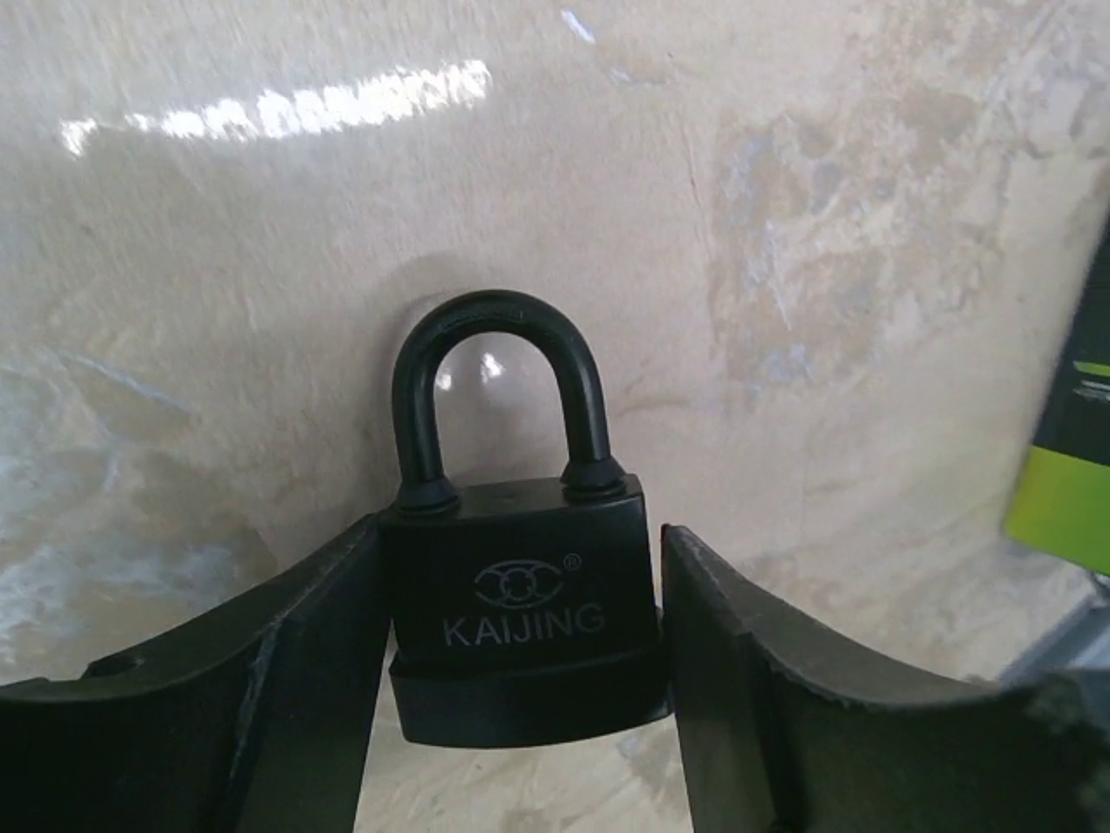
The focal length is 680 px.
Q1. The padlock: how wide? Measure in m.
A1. The breadth of the padlock is about 0.050 m.

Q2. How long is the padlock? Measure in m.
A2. Measured end to end, the padlock is approximately 0.085 m.

